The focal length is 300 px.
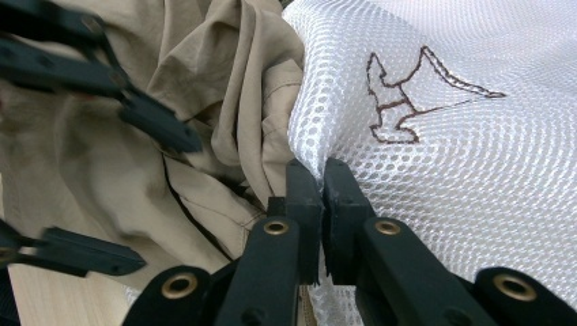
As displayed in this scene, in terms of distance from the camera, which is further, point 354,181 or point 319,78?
point 319,78

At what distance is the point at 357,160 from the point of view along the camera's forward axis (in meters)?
0.14

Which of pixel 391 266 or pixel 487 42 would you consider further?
pixel 487 42

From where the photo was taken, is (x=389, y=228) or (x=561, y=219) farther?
(x=561, y=219)

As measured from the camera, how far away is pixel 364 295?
0.08 metres

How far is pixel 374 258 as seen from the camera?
0.07 meters

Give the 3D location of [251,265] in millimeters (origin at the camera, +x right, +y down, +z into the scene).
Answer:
(-7, 21, 61)

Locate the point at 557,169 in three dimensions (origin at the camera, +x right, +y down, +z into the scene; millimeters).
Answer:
(133, 3, 145)

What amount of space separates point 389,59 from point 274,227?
0.13 meters

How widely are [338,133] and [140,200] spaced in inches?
5.67

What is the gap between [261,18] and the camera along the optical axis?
0.16 m

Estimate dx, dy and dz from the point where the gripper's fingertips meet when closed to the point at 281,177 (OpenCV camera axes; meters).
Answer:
(-0.012, -0.001, 0.049)

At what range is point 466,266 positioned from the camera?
148 millimetres

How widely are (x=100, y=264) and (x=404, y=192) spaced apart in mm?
140

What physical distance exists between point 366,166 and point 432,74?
88 millimetres

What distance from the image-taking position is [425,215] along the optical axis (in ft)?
0.45

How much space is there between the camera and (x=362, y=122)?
0.471 feet

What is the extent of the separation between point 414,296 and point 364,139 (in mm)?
96

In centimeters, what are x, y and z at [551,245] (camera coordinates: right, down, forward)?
(13.2, 4.1, 14.6)

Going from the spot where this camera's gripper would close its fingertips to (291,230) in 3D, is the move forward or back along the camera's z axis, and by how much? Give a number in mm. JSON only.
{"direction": "back", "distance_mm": 40}

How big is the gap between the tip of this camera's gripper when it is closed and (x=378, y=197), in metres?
0.04

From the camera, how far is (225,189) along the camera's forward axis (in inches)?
8.09

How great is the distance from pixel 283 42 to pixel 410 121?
3.22 inches

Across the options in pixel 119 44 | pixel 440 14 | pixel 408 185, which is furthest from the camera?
pixel 440 14

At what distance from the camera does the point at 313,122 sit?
120 millimetres

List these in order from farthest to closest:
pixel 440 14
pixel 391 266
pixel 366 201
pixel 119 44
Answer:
pixel 440 14 > pixel 119 44 > pixel 366 201 > pixel 391 266

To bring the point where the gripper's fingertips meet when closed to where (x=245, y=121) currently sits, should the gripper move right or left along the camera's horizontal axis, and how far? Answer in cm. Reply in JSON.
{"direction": "left", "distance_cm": 3.2}
